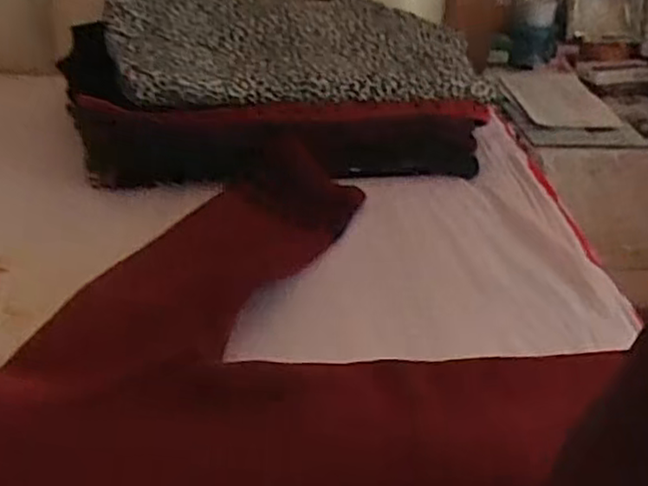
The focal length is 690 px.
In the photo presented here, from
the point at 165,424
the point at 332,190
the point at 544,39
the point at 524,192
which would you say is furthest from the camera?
the point at 544,39

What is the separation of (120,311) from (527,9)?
94.1cm

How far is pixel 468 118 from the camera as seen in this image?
2.652 feet

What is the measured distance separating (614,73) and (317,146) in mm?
671

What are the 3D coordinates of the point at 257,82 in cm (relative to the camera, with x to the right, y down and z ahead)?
(-7.1, -17.2, 73.5)

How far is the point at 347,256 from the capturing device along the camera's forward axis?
69.1 cm

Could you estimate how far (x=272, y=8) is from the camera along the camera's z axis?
858 millimetres

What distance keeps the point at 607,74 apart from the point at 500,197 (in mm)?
515

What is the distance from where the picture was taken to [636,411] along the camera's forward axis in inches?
9.55

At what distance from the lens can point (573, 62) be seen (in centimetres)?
120.1

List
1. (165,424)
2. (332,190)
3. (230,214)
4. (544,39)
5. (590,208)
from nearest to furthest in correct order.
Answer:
(165,424)
(230,214)
(332,190)
(590,208)
(544,39)

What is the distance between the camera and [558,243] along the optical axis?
2.474ft

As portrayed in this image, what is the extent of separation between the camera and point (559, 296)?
695 mm

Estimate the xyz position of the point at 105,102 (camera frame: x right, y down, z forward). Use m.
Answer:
(-0.232, -0.149, 0.716)

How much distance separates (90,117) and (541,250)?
0.499 metres

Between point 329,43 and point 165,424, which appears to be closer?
point 165,424

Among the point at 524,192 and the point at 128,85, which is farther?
the point at 524,192

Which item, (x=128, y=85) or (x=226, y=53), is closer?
(x=128, y=85)

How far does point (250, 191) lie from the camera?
0.706 m

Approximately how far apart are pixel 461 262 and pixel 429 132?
0.168 meters

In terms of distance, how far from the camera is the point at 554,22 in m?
1.201

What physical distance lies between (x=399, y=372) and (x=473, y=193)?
0.337 metres

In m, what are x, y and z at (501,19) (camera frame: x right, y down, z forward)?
(0.304, -0.384, 1.192)
